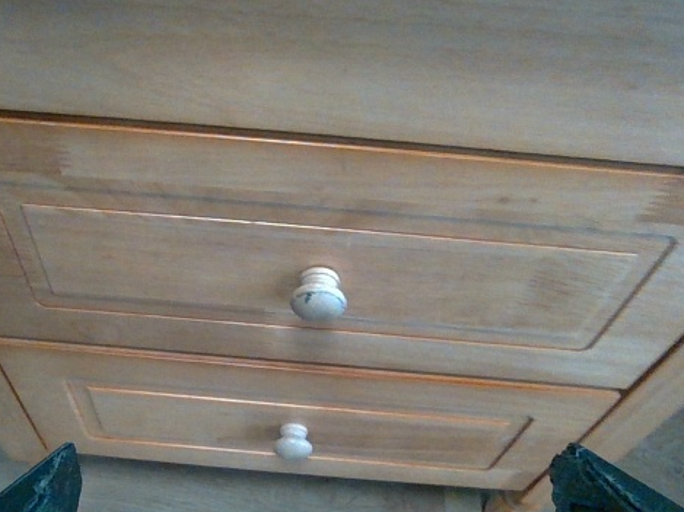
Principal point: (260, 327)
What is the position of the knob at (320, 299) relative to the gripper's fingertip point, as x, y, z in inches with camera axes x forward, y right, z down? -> (6.2, 0.7, -1.4)
